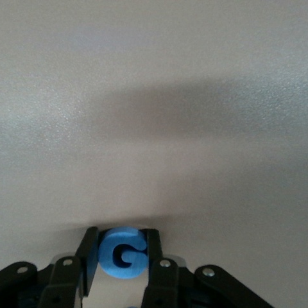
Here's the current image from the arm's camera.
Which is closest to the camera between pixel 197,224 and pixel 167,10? Pixel 167,10, by the look of it.
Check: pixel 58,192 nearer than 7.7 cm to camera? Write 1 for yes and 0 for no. 0
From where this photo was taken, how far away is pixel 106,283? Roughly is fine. Depth: 16 cm.
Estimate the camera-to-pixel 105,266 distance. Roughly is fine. Maybe 15 cm.
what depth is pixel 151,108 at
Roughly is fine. Looks like 14 cm.
